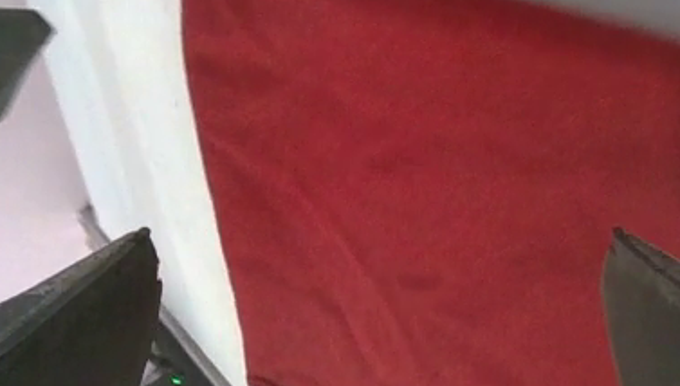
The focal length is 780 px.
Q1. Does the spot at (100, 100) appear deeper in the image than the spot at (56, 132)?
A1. No.

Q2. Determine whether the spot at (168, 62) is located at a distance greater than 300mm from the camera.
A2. Yes.

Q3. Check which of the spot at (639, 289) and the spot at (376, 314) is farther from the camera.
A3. The spot at (376, 314).

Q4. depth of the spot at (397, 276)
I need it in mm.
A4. Approximately 292mm.

